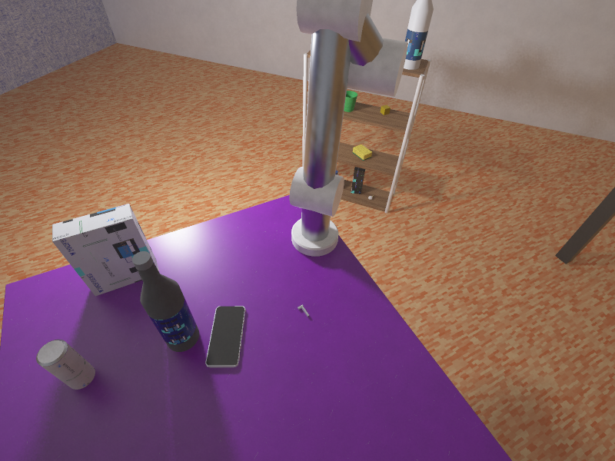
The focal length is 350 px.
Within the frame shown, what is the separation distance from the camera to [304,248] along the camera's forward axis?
98.0 cm

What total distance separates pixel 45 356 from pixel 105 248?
25.3cm

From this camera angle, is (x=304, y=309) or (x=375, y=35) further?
(x=304, y=309)

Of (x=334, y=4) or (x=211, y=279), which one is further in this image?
(x=211, y=279)

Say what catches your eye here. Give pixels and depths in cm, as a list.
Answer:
- can (65, 364): 66.4 cm
- box (103, 247): 80.4 cm
- bottle (166, 305): 66.4 cm
- phone (226, 336): 81.6 cm

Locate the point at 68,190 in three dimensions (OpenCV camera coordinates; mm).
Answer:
(-1542, -256, 2230)

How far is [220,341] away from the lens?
2.650 ft

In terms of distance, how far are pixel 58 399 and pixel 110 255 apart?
0.32m

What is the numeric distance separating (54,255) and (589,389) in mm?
2641

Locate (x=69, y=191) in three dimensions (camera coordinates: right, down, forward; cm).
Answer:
(-153.4, -25.0, 222.5)

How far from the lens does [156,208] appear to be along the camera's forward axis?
2136mm

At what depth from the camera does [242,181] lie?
7.649 feet

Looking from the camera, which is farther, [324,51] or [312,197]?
[312,197]

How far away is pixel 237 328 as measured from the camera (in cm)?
83.1

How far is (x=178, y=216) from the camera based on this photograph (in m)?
2.09

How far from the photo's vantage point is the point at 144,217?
207.9 centimetres

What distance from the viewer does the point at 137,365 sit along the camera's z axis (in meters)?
0.77

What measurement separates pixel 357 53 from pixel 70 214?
209.7 cm
